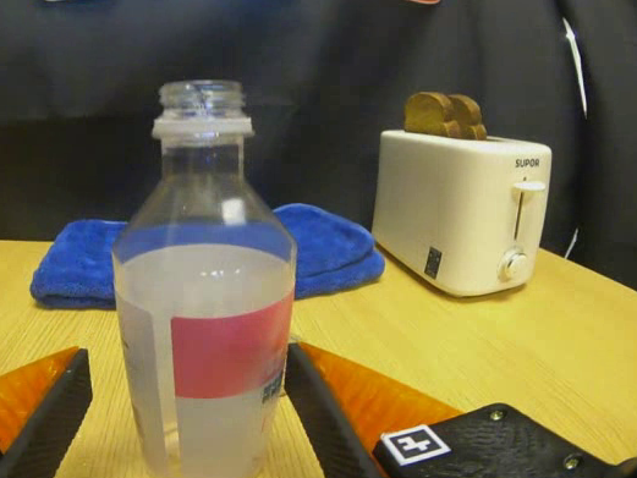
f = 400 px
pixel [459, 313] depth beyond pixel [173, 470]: 22.6 centimeters
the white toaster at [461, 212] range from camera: 34.6 centimeters
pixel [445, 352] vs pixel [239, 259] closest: pixel [239, 259]
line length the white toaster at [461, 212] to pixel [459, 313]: 10.5 centimeters
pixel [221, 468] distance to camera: 12.8 centimeters
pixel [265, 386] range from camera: 12.2 centimeters
